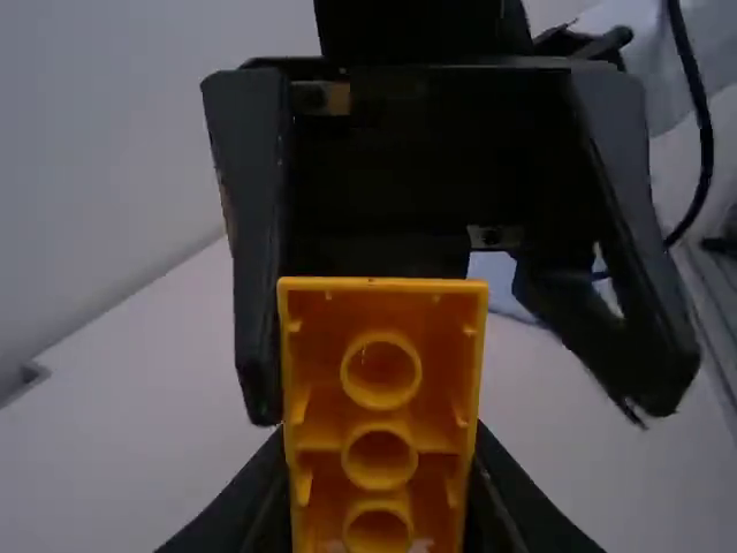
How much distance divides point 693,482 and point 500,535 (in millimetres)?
470

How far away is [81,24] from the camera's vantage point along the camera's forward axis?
411 millimetres

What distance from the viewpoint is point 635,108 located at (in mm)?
99

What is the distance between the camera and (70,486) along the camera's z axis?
0.332 metres

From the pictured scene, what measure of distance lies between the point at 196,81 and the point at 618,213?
59.6cm

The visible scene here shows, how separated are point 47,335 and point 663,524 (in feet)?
1.987

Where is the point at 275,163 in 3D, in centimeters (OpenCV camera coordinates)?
(-2.0, -2.3, 8.6)

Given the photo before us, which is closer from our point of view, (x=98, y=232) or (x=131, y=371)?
(x=131, y=371)

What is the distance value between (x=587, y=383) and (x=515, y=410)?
111mm

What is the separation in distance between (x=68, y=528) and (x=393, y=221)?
33.7cm

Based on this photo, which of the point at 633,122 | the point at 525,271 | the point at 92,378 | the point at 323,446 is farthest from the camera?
the point at 92,378

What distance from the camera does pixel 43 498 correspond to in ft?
1.059

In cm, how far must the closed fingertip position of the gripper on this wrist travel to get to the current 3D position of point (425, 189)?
7.2

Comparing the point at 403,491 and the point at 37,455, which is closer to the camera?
the point at 403,491

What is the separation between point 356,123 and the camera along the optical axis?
12.0 cm

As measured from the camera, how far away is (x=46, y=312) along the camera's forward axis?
45.5cm

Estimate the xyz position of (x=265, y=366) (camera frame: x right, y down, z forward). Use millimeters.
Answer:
(-16, 13, 66)

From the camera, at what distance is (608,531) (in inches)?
14.16

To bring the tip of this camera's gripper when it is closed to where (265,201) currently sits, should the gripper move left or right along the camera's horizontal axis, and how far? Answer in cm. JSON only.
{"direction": "left", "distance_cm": 2.1}

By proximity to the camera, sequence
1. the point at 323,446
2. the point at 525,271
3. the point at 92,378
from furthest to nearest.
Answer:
1. the point at 92,378
2. the point at 525,271
3. the point at 323,446

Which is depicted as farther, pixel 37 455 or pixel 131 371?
pixel 131 371

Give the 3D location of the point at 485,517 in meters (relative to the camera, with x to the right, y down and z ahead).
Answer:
(0.017, 0.037, 0.069)

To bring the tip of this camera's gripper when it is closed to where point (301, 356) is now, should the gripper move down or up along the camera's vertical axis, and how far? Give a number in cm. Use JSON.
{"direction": "up", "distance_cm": 2.2}

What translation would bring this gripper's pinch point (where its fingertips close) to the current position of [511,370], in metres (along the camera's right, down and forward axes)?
(0.151, 0.067, 0.414)

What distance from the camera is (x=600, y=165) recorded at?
89 millimetres

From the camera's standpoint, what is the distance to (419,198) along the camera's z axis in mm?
132

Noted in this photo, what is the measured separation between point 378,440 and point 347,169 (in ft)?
0.255
